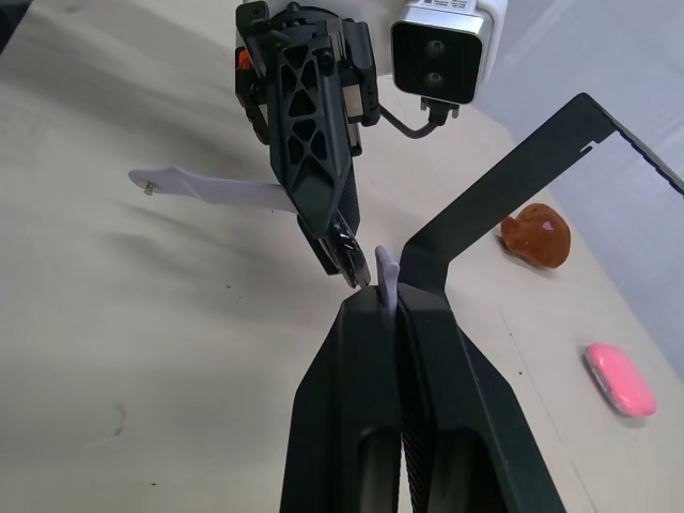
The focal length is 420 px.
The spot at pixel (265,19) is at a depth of 13.8 centimeters.
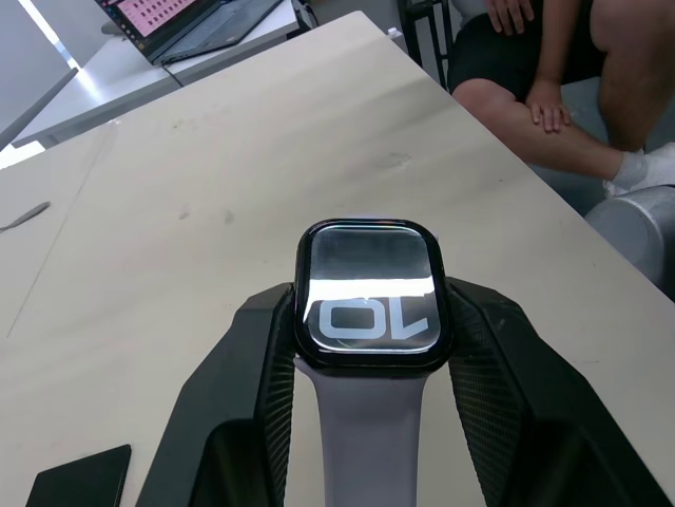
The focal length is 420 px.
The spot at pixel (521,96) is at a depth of 93.5 centimeters.
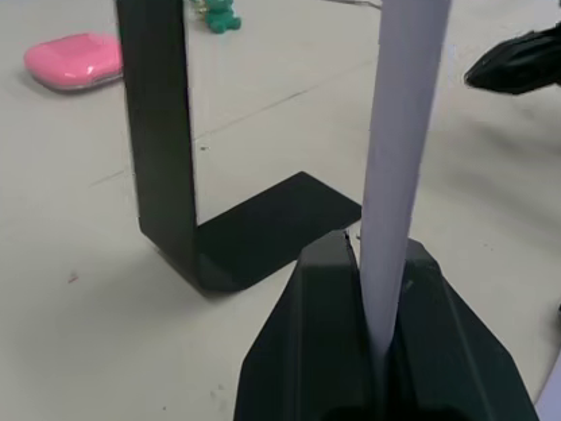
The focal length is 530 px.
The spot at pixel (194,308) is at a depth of 25.4 centimeters.
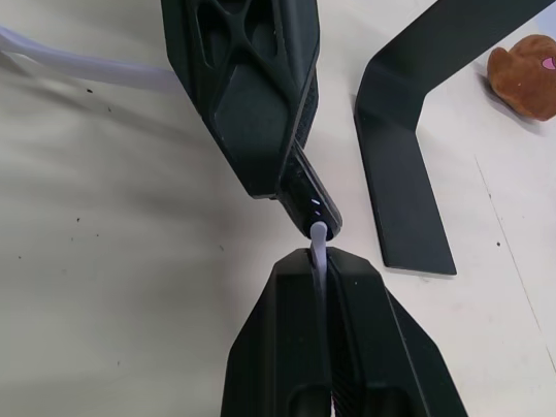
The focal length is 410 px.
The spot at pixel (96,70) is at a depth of 13.9 centimeters.
